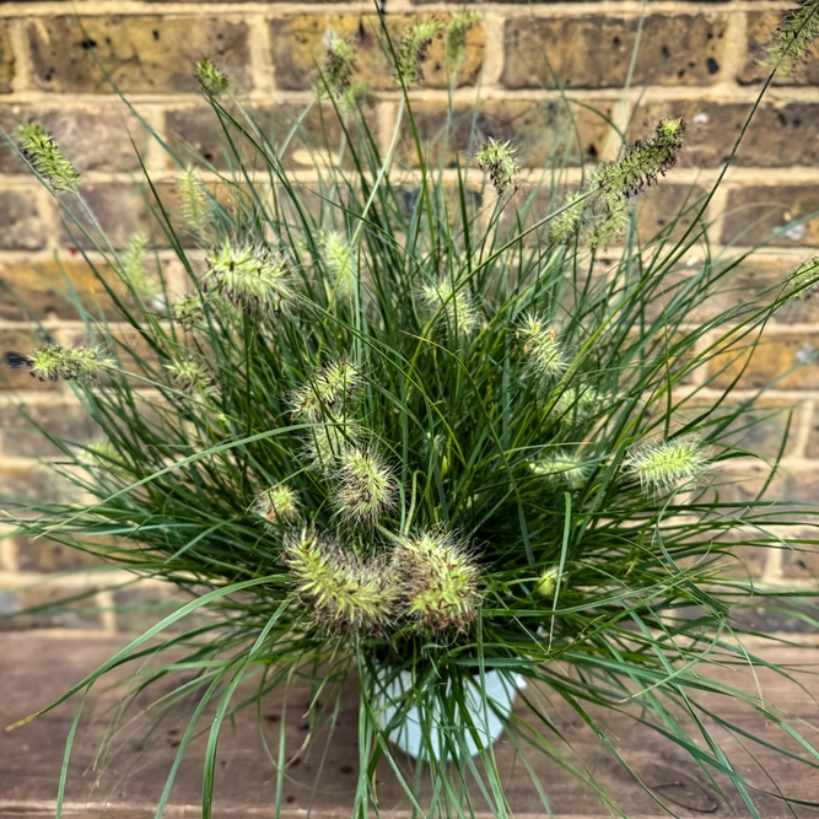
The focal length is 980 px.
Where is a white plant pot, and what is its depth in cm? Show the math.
Position in the image: (478, 705)
Edges: (381, 725), (513, 705)
Apparent size = √((513 − 381)² + (725 − 705)²) = 134 px
Actual size ≈ 10.4 cm
Depth = focal length × actual size ÷ apparent size = 980 × 10.4 ÷ 134 = 76.1 cm
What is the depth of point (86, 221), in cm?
105.9
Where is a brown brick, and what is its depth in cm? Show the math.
Position in the image: (134, 52)
Edges: (31, 54), (247, 49)
Apparent size = √((247 − 31)² + (54 − 49)²) = 216 px
Actual size ≈ 22.0 cm
Depth = focal length × actual size ÷ apparent size = 980 × 22.0 ÷ 216 = 99.8 cm
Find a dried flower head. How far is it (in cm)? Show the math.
Position in the image: (341, 585)
Edges: (284, 543), (391, 621)
Apparent size = √((391 − 284)² + (621 − 543)²) = 132 px
Actual size ≈ 8.1 cm
Depth = focal length × actual size ÷ apparent size = 980 × 8.1 ÷ 132 = 60.1 cm
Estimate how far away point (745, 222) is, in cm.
102.9
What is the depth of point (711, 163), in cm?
100.6
